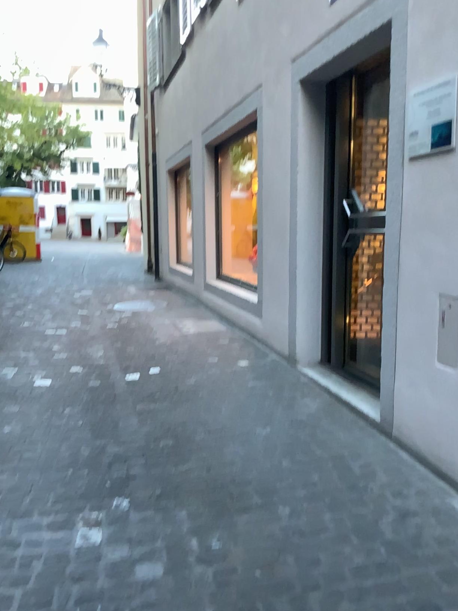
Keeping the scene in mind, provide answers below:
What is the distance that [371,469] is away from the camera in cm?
282

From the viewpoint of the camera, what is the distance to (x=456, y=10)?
2.40 metres

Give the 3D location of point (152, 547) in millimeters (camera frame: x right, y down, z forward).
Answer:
(-286, 909, 2247)

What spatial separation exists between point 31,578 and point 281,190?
320 centimetres

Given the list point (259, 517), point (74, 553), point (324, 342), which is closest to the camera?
point (74, 553)

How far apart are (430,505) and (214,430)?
4.31 feet

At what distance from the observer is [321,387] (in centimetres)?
408

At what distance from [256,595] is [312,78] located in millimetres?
3323

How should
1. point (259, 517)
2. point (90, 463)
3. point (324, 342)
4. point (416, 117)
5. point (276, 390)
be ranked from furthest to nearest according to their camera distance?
point (324, 342) > point (276, 390) > point (90, 463) > point (416, 117) > point (259, 517)

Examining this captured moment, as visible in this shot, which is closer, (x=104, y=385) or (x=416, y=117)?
(x=416, y=117)

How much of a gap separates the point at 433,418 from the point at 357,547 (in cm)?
77

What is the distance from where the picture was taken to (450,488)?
2.59 meters

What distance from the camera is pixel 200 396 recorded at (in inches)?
159

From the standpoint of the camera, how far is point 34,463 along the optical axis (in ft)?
9.77

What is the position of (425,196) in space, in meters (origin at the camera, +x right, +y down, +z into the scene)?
(0.89, -0.49, 2.69)

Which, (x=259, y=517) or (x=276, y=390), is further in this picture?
(x=276, y=390)

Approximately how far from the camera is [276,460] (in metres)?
2.95

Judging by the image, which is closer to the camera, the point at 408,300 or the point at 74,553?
the point at 74,553

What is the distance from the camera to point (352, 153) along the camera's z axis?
399 centimetres

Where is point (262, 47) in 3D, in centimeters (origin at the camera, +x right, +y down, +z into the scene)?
(26, -203, 472)

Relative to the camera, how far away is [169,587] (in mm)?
2020

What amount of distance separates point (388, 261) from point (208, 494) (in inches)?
54.3

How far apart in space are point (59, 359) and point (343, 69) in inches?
123
